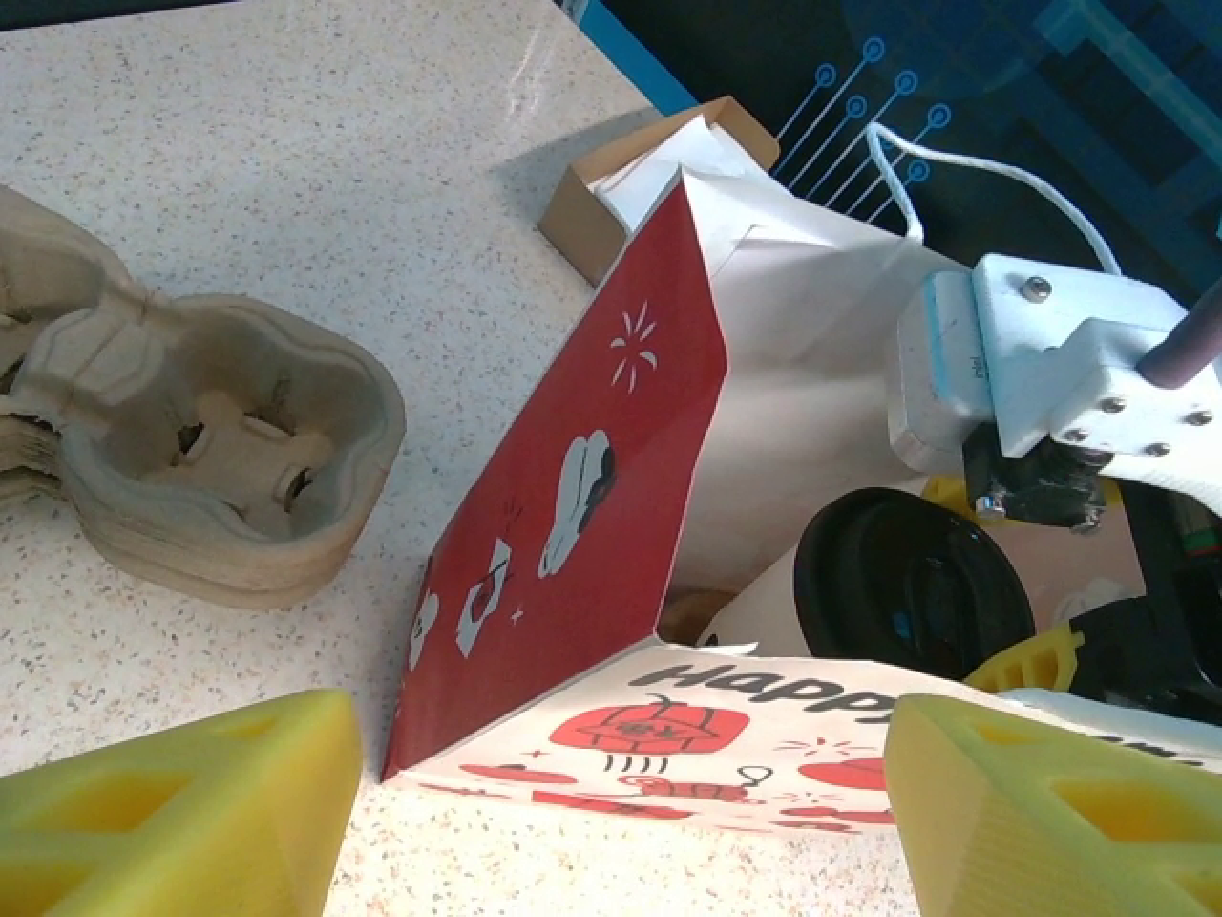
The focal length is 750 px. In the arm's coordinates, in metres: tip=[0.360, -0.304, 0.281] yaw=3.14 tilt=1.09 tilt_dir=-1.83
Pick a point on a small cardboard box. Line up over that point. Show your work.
Small cardboard box: pixel (579, 224)
Going straight down, the gripper lands at: (339, 857)
Offset right in the image: about 0.074 m
Offset up in the image: about 0.366 m
Image right, in the arm's axes = (cos(yaw), sin(yaw)) = (cos(3.14), sin(3.14)) = (-1.000, 0.002)
Image up, in the arm's axes = (-sin(yaw), cos(yaw)) = (-0.002, -1.000)
Move = offset right * image right + offset up * image up = 0.074 * (-1.000, 0.002) + 0.366 * (-0.002, -1.000) = (-0.075, -0.366) m
New position = tip + move = (0.360, -0.304) + (-0.075, -0.366) = (0.285, -0.670) m
Length of the move = sqrt((-0.075)^2 + (-0.366)^2) = 0.374 m
Lined up before moving (within 0.02 m)? 0.374 >= 0.02, so no
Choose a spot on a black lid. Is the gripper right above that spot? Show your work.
Black lid: pixel (902, 583)
Going straight down, the gripper lands at: (339, 857)
Offset right in the image: about 0.134 m
Offset up in the image: about 0.072 m
Image right, in the arm's axes = (cos(yaw), sin(yaw)) = (cos(3.14), sin(3.14)) = (-1.000, 0.002)
Image up, in the arm's axes = (-sin(yaw), cos(yaw)) = (-0.002, -1.000)
Move = offset right * image right + offset up * image up = 0.134 * (-1.000, 0.002) + 0.072 * (-0.002, -1.000) = (-0.134, -0.072) m
New position = tip + move = (0.360, -0.304) + (-0.134, -0.072) = (0.226, -0.376) m
Length of the move = sqrt((-0.134)^2 + (-0.072)^2) = 0.152 m
Lined up (within 0.02 m)? 0.152 >= 0.02, so no
